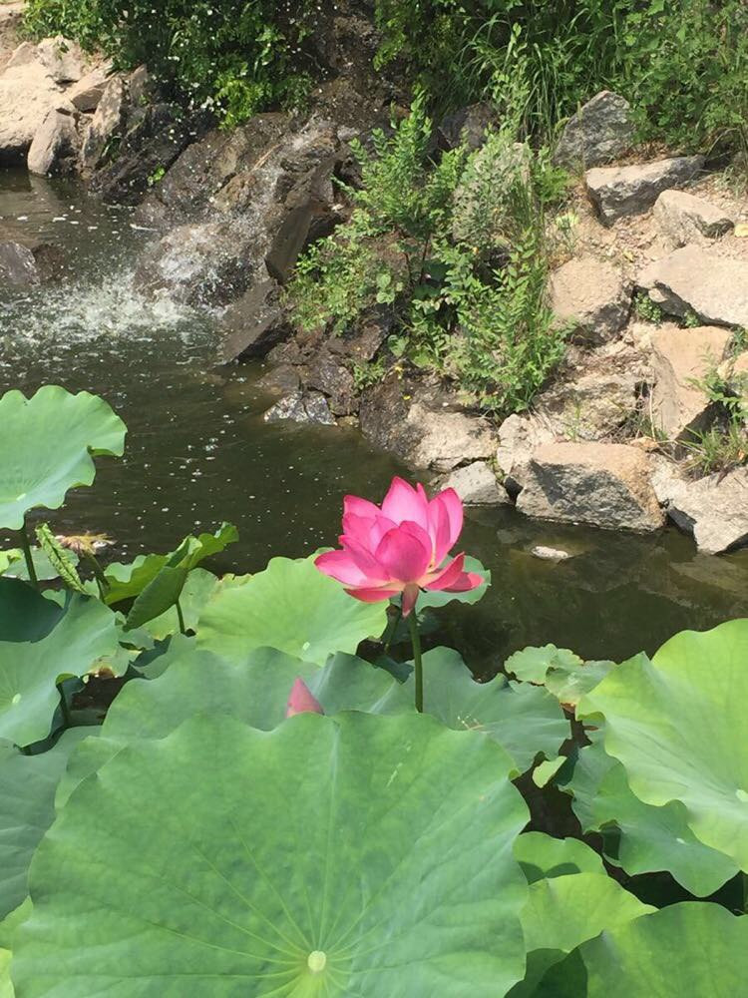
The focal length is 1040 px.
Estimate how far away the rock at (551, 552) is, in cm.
410.9
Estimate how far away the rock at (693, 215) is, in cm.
493.4
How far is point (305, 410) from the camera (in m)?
5.344
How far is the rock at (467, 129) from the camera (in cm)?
598.4
